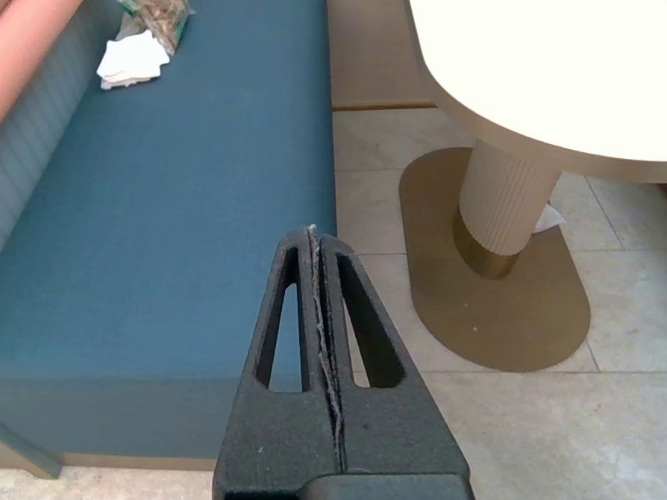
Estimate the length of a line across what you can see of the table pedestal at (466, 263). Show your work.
Physical span ≈ 38.4 cm
Edge pixels: (410, 276), (564, 242)
Apparent span = √((564 - 410)² + (276 - 242)²) = 158 px
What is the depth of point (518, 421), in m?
0.897
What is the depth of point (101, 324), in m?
0.599
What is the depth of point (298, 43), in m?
0.987
